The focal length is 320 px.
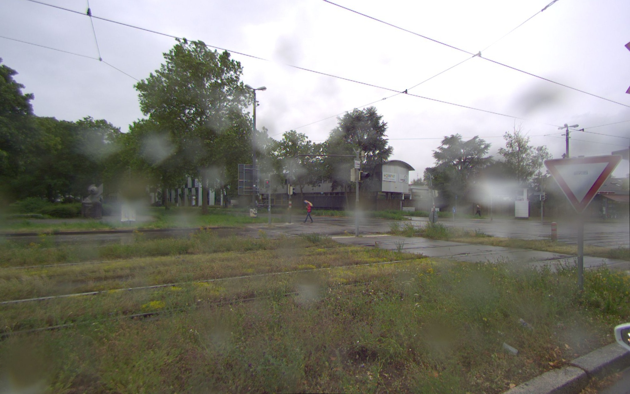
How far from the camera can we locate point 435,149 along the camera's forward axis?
260 ft

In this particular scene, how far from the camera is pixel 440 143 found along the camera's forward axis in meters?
76.1

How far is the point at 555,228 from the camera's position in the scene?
522 inches

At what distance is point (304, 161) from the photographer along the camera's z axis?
55110 millimetres

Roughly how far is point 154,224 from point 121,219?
3501mm

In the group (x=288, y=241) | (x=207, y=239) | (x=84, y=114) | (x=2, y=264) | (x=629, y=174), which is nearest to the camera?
(x=2, y=264)

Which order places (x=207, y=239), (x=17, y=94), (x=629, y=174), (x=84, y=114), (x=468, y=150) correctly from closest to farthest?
(x=207, y=239)
(x=17, y=94)
(x=629, y=174)
(x=84, y=114)
(x=468, y=150)

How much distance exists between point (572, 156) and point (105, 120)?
265 ft

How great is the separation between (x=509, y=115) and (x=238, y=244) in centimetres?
811

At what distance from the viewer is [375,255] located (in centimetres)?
864

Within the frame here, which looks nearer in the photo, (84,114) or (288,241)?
(288,241)

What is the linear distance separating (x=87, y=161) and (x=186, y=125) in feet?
74.2

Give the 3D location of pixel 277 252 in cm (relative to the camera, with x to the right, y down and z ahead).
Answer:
(-110, 141, 886)

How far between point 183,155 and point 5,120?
1940cm

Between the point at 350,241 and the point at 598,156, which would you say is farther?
the point at 350,241

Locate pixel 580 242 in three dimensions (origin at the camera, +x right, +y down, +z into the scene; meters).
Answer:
(9.73, 1.51, 11.95)

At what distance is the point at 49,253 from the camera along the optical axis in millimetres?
7812

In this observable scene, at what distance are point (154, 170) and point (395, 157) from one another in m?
42.8

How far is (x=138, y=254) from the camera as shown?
28.2ft

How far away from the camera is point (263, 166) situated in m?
63.7

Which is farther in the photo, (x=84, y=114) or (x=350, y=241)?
(x=84, y=114)

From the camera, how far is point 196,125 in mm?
32337

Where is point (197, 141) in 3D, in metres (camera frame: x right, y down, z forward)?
(-13.85, -6.45, 37.28)
